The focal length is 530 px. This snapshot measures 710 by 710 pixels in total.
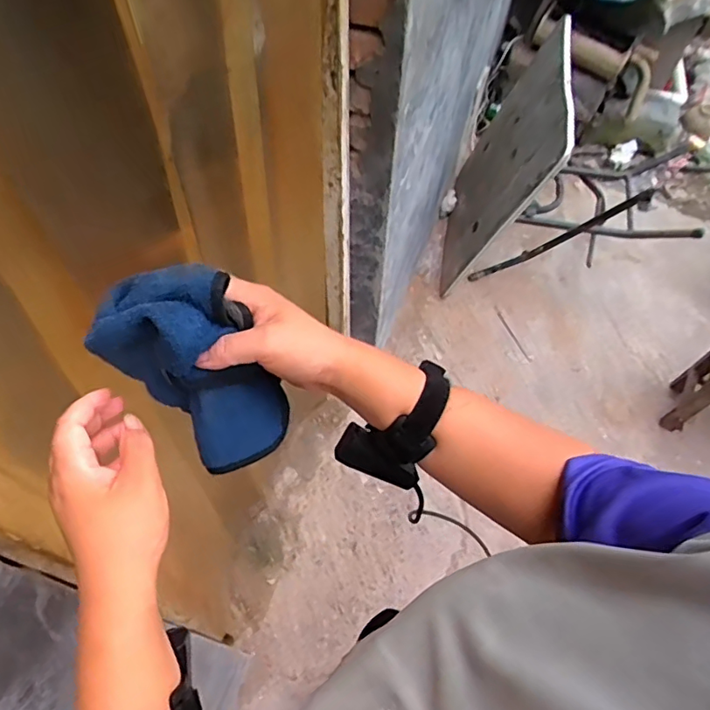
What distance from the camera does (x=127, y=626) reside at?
0.987 feet

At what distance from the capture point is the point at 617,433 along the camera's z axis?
4.919 ft

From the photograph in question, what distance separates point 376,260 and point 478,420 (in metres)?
0.864

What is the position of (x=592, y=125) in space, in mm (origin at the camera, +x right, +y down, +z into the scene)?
(952, -920, 2170)

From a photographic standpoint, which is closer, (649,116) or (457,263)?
(457,263)

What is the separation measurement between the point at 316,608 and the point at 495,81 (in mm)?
2047

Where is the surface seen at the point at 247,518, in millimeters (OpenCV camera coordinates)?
(-262, 401, 1280)

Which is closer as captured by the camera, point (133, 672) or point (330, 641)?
point (133, 672)

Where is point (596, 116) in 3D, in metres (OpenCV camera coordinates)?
(0.947, -0.933, 2.122)

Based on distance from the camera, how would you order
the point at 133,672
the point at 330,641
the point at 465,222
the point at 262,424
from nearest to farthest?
the point at 133,672 → the point at 262,424 → the point at 330,641 → the point at 465,222

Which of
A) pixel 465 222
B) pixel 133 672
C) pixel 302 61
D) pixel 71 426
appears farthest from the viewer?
pixel 465 222

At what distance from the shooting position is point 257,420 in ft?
1.337

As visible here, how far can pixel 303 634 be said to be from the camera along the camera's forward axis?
1.205 metres

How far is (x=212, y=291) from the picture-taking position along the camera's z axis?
341 millimetres

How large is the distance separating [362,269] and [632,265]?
101.8 centimetres

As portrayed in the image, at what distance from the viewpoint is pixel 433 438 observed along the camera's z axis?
0.392m

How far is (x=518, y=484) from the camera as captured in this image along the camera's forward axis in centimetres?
38.1

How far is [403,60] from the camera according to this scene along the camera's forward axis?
2.838ft

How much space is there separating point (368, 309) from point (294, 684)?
88.2cm

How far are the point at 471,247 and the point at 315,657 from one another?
1.190 m

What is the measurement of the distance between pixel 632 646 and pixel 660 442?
1.433 meters

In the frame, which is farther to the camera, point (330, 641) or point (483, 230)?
point (483, 230)

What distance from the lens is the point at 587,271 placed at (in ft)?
5.579
